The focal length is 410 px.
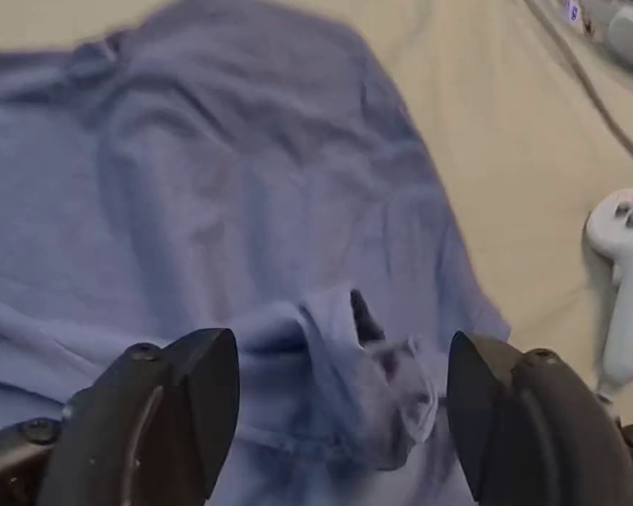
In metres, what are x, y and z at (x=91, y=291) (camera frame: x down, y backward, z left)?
(0.025, -0.193, 0.114)

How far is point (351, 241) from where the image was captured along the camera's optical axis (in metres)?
0.215

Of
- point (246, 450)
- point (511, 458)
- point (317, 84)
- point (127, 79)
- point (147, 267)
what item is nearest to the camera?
point (511, 458)

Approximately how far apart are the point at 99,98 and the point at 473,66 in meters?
0.282

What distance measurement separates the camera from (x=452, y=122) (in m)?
0.261

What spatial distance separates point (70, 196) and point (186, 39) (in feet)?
0.396

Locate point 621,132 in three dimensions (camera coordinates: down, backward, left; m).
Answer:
(-0.092, -0.279, -0.266)

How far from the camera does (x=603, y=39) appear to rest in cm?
33.0

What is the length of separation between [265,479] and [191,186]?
0.486 feet

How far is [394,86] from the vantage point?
0.265 meters

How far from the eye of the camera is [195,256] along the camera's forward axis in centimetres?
19.4

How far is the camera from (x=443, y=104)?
0.879ft

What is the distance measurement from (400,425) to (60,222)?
0.200 meters

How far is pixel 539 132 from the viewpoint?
0.876 feet

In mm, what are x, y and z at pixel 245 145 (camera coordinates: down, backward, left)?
(-60, -227, 41)

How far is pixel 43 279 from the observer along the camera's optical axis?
191 mm

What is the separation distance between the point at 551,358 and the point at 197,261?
6.14 inches

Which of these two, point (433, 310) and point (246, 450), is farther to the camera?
point (433, 310)

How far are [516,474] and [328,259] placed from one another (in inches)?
5.82

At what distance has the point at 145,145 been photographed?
0.693 ft

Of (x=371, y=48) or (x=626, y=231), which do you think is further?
(x=371, y=48)

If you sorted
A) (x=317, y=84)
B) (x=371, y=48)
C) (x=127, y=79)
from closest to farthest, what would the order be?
(x=127, y=79), (x=317, y=84), (x=371, y=48)

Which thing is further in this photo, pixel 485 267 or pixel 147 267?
pixel 485 267
